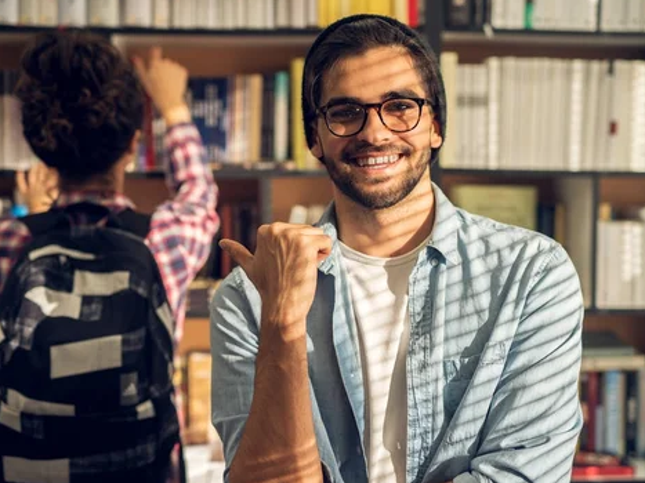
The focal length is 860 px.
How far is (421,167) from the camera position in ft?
4.15

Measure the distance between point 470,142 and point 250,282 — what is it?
49.1 inches

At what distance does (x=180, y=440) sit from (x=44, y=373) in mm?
315

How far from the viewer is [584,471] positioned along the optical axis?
7.64ft

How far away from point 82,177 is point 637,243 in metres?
1.52

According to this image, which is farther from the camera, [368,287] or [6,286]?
[6,286]

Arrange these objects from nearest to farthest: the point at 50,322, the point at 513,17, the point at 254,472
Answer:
1. the point at 254,472
2. the point at 50,322
3. the point at 513,17

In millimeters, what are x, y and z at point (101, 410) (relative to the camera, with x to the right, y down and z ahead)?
(-379, 290, 1467)

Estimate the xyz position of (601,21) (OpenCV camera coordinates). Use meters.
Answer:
(0.74, -0.59, 2.28)

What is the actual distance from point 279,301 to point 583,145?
1.49 metres

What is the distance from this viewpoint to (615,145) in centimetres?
231

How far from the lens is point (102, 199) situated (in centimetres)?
157

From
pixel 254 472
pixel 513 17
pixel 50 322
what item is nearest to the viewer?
pixel 254 472

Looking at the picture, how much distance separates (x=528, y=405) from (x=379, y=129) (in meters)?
0.44

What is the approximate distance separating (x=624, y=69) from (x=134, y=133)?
1.39 m

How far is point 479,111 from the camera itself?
231cm

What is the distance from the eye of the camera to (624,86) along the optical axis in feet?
7.58

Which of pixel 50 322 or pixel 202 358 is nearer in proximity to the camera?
pixel 50 322

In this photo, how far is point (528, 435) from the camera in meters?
1.16

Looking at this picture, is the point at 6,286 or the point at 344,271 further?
the point at 6,286

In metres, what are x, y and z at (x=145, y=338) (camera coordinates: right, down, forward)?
(-0.31, 0.17, 1.51)

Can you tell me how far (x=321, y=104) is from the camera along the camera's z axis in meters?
1.28

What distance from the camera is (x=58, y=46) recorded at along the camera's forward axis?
5.10ft
